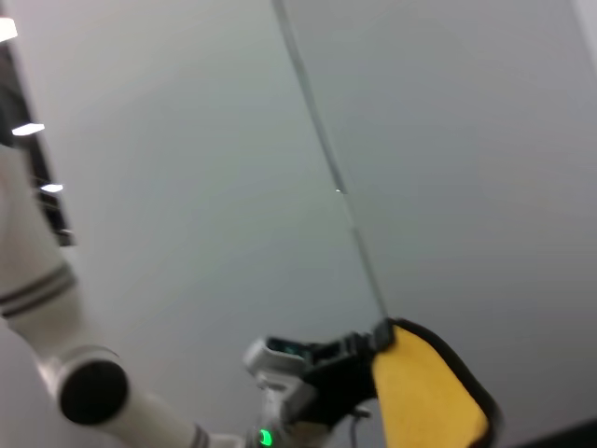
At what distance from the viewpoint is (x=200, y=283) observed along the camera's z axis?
819 millimetres

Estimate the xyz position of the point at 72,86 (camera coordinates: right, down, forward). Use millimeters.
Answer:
(-342, -205, 839)

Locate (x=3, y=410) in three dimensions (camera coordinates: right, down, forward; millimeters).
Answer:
(-542, 332, 1024)

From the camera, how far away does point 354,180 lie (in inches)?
31.60

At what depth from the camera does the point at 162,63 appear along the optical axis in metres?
0.83

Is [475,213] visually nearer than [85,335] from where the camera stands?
No

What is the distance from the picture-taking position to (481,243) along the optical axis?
78.2 cm

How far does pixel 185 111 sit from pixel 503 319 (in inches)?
21.11

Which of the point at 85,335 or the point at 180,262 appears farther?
the point at 180,262

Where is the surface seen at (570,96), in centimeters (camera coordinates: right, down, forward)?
(35.9, -17.4, 77.2)

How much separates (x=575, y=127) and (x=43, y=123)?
75.3cm

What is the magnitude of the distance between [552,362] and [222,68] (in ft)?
2.02

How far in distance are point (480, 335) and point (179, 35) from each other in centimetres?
60.6

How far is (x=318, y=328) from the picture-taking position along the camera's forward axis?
0.80 metres

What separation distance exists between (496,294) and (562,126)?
244 millimetres

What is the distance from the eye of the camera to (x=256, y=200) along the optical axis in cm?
81.5

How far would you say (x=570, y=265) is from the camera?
76.8 cm

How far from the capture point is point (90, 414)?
1.513 ft

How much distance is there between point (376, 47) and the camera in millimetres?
802

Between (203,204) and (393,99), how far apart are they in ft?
1.02

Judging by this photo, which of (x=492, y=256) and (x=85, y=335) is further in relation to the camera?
(x=492, y=256)
